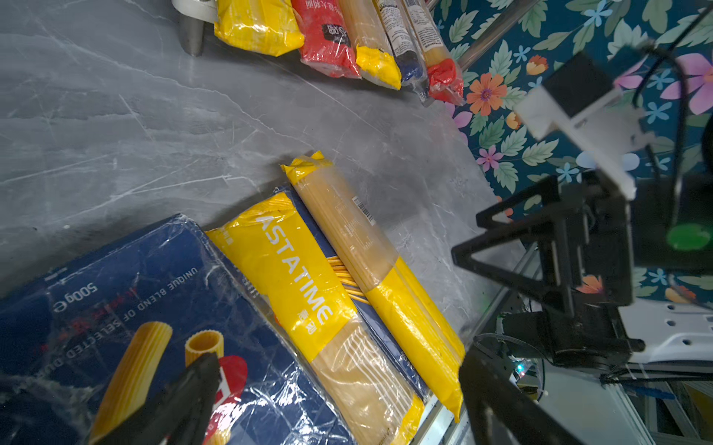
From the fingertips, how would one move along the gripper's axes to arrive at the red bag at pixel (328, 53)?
left 1.9 centimeters, up 12.2 centimeters, forward 27.5 centimeters
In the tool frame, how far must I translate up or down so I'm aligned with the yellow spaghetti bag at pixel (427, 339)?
down 13.4 centimeters
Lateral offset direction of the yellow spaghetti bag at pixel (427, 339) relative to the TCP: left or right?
right
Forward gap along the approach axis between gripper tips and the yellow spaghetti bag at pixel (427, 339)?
roughly 12.1 centimeters
